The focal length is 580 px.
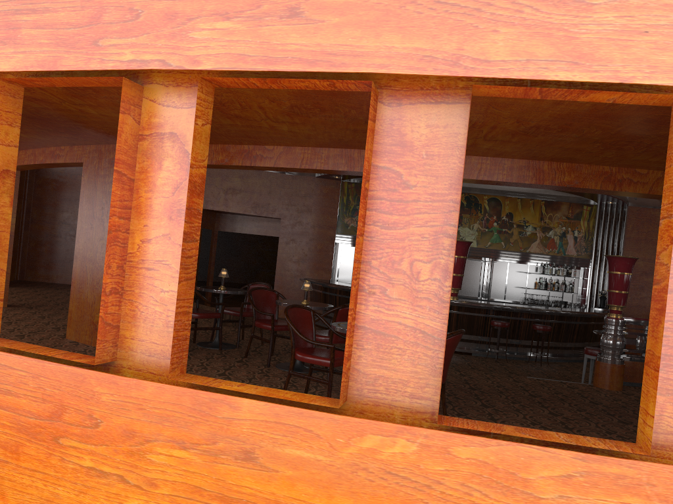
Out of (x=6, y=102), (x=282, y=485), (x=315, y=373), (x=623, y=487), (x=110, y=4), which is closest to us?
(x=623, y=487)

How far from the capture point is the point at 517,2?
236 cm

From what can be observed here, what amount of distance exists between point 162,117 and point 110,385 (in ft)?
4.48

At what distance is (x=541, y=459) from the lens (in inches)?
91.6

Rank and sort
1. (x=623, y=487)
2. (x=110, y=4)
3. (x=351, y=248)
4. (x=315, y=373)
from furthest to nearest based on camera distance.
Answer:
1. (x=351, y=248)
2. (x=315, y=373)
3. (x=110, y=4)
4. (x=623, y=487)

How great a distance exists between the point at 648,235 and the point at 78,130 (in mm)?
12793

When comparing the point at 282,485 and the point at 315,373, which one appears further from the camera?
the point at 315,373

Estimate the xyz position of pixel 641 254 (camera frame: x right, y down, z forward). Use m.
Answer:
(7.22, -0.12, 13.81)

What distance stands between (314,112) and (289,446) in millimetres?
2369

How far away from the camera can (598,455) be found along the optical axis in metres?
2.29

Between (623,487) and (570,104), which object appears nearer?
(623,487)

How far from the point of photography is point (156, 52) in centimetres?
275

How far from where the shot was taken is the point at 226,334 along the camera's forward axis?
830 cm

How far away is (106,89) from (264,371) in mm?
3217

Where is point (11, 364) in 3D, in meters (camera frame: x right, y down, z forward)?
(-1.67, 0.54, 3.00)

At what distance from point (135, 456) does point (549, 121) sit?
9.97 feet

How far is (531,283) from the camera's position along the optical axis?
1448cm

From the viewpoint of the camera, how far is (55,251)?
13.2m

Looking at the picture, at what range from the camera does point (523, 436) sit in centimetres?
240

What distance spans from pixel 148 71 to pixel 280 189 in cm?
1140

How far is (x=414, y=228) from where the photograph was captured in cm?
264

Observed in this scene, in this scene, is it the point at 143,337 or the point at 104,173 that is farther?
the point at 104,173

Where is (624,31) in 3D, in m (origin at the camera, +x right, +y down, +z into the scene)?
(1.13, -0.90, 2.29)
